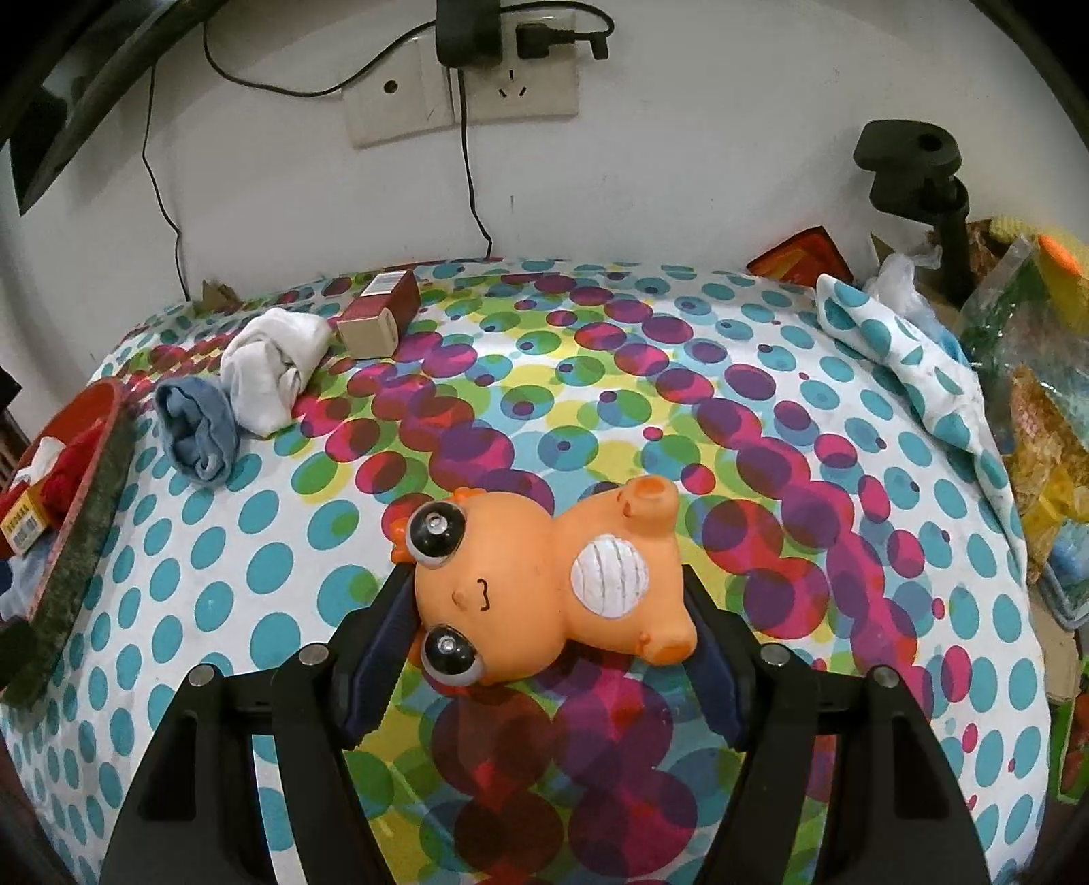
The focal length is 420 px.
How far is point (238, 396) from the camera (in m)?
0.177
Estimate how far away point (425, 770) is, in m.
0.094
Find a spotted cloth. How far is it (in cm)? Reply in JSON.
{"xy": [680, 382], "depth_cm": 19.5}
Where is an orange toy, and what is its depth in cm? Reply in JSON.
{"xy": [544, 586], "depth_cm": 9.3}
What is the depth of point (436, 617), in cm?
9.3
